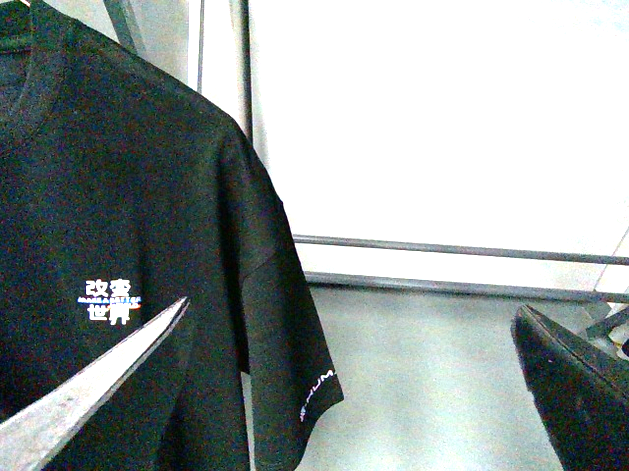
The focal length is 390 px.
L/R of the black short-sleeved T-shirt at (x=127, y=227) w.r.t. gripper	Left.
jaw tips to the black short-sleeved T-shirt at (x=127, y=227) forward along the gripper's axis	20 cm.
